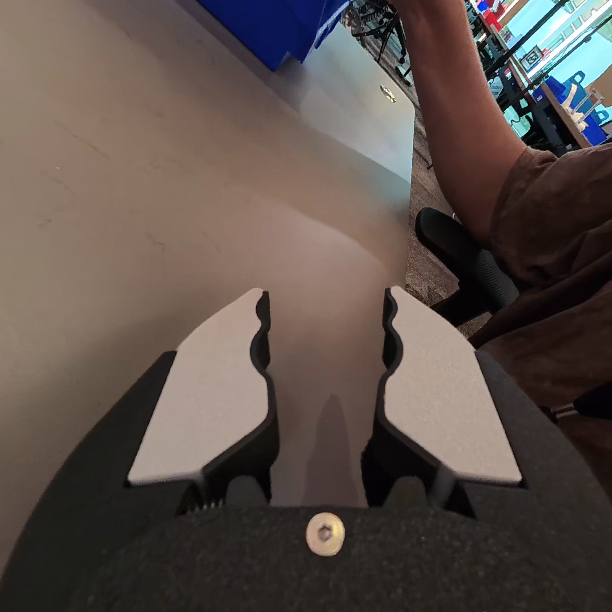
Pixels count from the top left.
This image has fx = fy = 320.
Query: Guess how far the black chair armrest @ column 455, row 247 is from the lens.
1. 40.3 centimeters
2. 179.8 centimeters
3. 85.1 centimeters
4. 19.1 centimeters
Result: 1
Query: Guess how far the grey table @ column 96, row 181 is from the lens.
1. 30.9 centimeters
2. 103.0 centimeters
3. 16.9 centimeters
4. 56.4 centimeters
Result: 3
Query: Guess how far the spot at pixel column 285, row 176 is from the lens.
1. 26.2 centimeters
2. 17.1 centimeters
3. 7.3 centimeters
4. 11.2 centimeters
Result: 1
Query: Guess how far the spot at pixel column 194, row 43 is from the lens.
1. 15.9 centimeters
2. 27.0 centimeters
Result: 2
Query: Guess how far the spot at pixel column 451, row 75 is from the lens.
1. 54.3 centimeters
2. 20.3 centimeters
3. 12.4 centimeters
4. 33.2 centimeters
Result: 4
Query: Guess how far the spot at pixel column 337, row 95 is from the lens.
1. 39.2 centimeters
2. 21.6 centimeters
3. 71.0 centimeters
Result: 1
